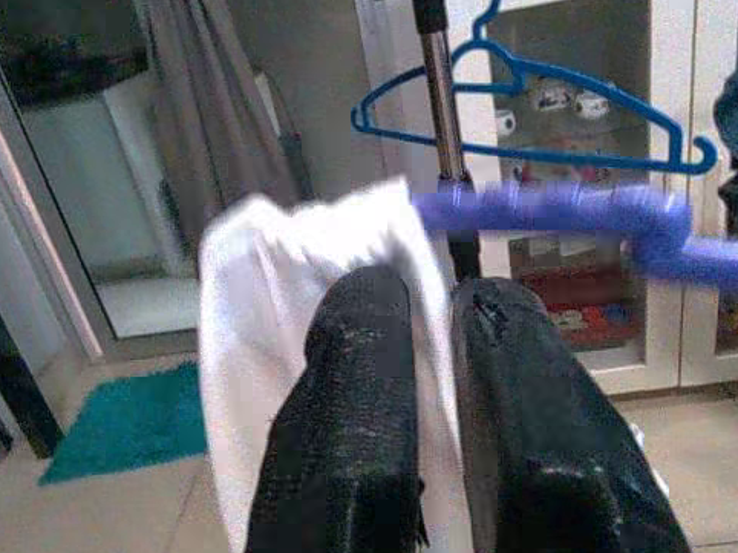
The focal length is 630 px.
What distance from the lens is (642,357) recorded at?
1093mm

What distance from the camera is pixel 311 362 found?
72mm

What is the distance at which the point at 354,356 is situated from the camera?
0.07m

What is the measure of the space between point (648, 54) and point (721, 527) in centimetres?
70.9

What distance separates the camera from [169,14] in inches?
43.07

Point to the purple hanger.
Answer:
(573, 216)

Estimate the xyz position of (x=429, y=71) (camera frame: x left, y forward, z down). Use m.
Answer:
(-0.046, 0.461, -0.155)

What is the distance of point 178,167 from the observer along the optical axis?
1.21 m

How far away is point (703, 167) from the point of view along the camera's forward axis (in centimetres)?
37.3

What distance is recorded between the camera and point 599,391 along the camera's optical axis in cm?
6.9

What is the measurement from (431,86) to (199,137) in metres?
0.80

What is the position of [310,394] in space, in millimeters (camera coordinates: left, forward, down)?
(6, 67, 13)

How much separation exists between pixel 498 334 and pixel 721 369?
3.836 feet

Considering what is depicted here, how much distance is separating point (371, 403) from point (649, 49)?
3.124ft

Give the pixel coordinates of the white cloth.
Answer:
(293, 285)

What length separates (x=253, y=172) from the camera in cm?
118.6
